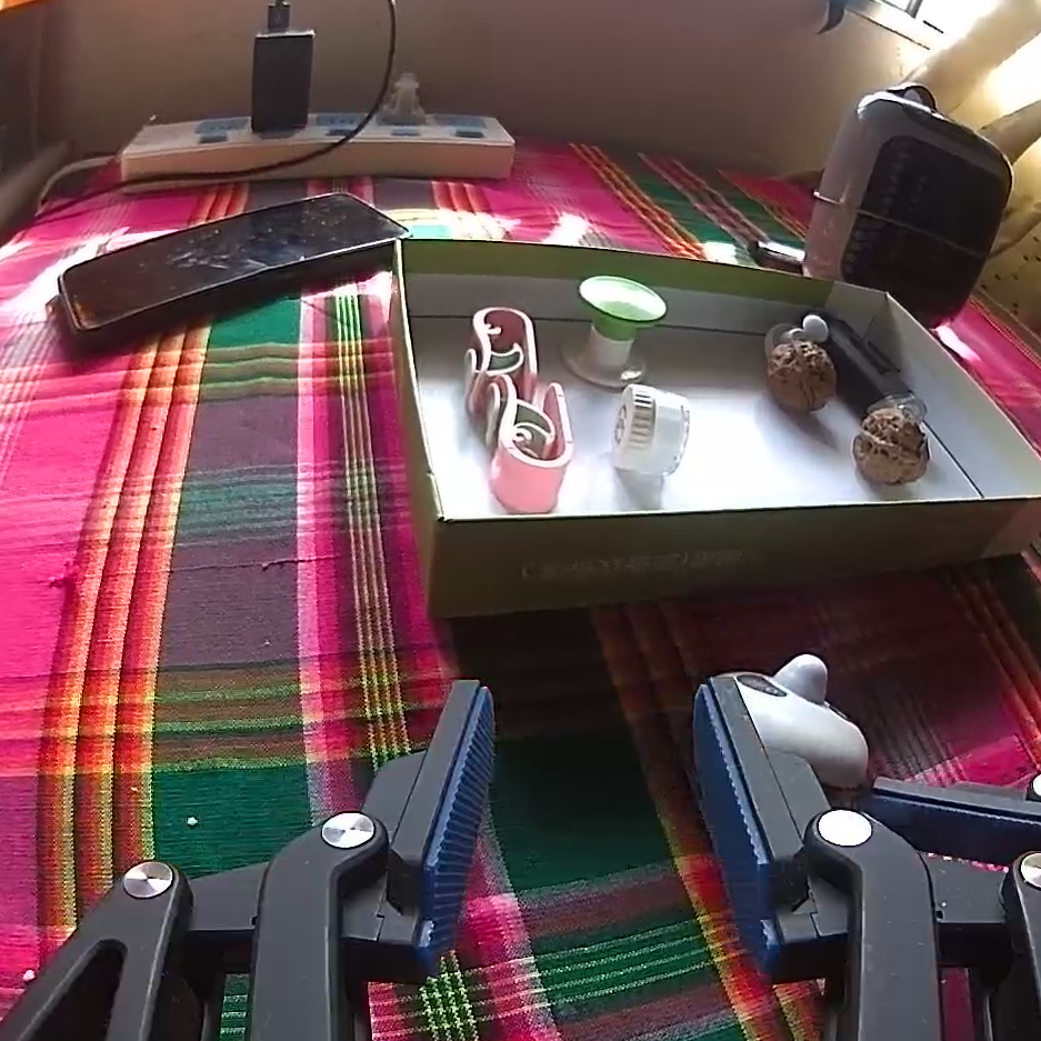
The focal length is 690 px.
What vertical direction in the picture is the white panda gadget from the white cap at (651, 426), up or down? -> down
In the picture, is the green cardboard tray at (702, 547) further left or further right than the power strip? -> right
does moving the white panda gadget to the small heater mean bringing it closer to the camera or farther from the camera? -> farther
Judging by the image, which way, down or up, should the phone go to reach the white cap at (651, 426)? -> down
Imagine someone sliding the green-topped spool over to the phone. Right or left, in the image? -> left
